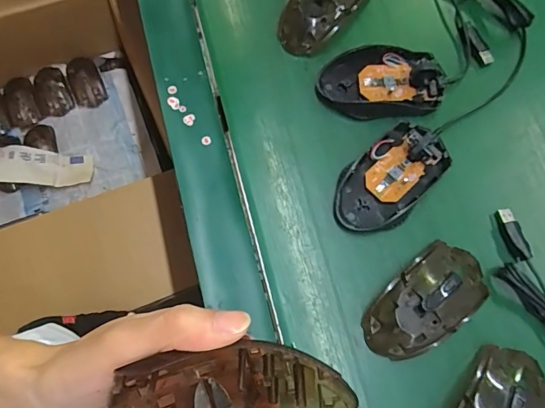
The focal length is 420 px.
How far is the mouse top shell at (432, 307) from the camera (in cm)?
33.2
